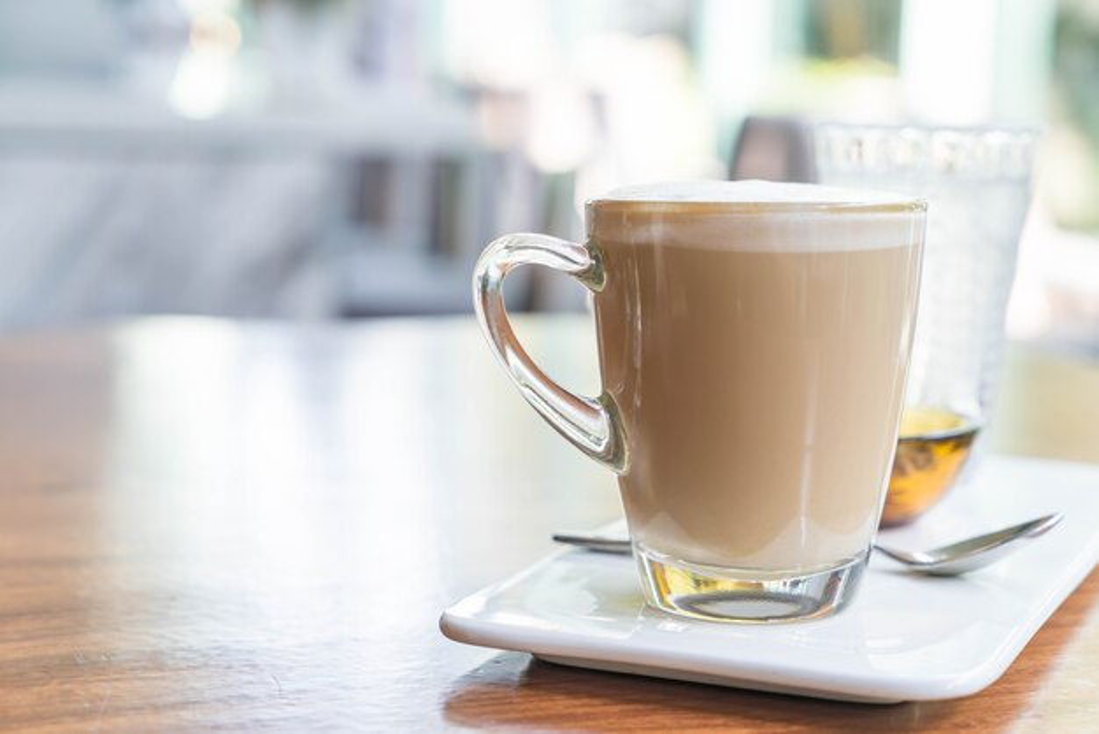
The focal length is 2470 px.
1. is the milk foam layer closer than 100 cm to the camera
Yep.
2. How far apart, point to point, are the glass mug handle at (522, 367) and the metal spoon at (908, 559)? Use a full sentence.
The straight-line distance between the glass mug handle at (522, 367) and the metal spoon at (908, 559) is 11.2 cm.
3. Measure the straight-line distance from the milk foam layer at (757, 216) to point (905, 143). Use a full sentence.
The segment joining the milk foam layer at (757, 216) and point (905, 143) has a length of 19.2 cm.
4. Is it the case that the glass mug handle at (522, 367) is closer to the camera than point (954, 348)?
Yep.
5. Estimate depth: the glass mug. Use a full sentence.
The camera sees the glass mug at a depth of 58.3 cm.
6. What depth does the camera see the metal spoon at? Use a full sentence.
From the lens, the metal spoon is about 63.3 cm away.
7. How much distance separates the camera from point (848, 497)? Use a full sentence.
The range from the camera to point (848, 497) is 59.7 cm.
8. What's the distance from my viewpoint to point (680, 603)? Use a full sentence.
From where the picture was taken, point (680, 603) is about 59.9 cm away.
